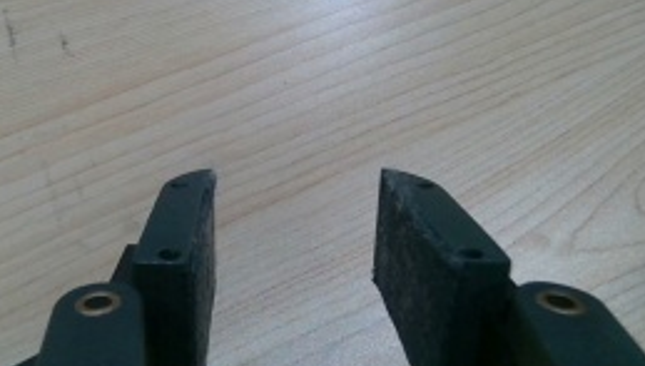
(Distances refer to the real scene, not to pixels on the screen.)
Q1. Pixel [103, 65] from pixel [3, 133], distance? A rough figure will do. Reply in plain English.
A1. The straight-line distance between pixel [103, 65] and pixel [3, 133] is 5 centimeters.

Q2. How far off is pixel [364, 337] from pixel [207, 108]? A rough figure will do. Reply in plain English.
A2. The distance separating pixel [207, 108] and pixel [364, 337] is roughly 10 centimeters.

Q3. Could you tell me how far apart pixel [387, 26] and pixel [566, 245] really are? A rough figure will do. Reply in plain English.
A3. The estimated distance from pixel [566, 245] to pixel [387, 26] is 11 centimeters.

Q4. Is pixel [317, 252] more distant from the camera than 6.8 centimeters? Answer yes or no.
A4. Yes

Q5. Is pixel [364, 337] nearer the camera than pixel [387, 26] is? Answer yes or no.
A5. Yes

